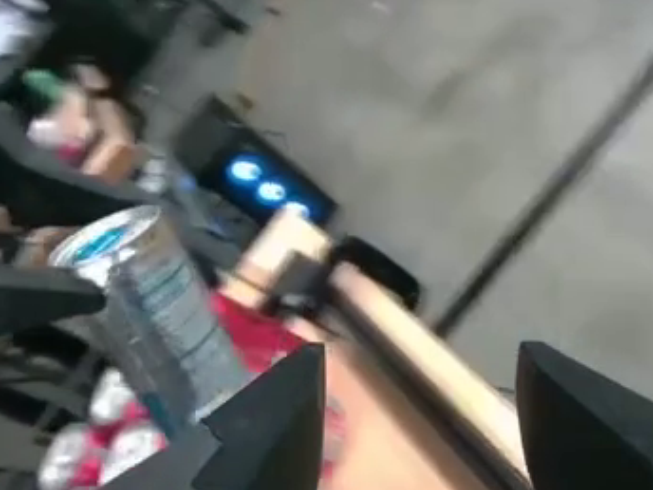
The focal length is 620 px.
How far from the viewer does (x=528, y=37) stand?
77.72 inches

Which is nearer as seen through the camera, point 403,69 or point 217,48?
point 403,69

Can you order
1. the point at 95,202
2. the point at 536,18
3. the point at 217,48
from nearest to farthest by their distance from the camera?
the point at 95,202 → the point at 536,18 → the point at 217,48

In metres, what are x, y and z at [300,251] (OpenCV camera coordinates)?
(-0.027, 0.008, 0.695)

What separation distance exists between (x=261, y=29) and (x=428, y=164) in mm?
2245

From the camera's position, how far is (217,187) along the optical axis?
6.726 feet

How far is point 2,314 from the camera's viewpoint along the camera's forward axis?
0.833ft

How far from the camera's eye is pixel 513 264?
5.083 ft

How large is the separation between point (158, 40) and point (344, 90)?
6.249ft

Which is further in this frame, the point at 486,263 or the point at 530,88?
the point at 530,88

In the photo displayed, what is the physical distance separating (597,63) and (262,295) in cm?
143.1

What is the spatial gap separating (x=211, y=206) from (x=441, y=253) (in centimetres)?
79.2

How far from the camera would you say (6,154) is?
0.948 feet

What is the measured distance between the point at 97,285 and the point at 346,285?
14.11 inches

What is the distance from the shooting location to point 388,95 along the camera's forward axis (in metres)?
2.408

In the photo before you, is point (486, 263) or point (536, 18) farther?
point (536, 18)

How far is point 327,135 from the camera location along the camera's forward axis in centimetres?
259.1

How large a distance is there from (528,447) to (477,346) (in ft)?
4.796

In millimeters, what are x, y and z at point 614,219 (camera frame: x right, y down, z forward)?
(676, -60, 1401)

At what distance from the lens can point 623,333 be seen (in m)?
1.241

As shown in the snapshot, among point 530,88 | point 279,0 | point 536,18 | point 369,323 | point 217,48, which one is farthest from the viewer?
point 217,48

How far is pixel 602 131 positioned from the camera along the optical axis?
5.106ft

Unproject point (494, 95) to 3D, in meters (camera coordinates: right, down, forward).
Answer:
(0.538, -0.474, 1.949)
